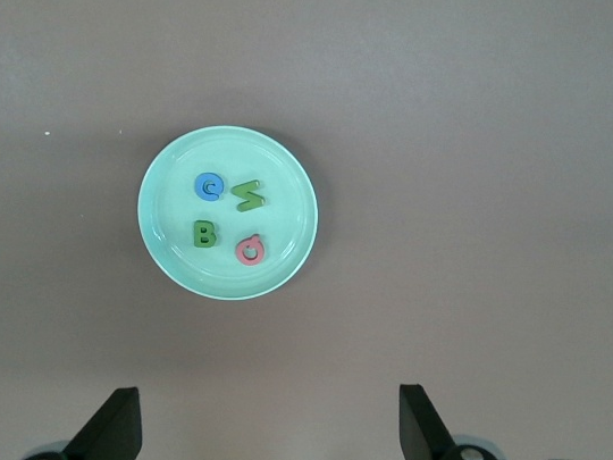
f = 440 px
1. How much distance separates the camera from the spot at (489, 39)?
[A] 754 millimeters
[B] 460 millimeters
[B]
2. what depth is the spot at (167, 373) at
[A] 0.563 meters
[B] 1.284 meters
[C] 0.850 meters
[A]
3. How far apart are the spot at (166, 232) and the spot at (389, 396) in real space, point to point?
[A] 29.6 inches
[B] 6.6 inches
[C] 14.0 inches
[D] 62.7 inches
[C]
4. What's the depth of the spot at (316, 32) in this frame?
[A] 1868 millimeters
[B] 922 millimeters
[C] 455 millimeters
[C]
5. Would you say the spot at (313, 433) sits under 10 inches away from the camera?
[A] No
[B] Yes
[A]
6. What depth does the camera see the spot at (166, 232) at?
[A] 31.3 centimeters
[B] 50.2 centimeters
[B]
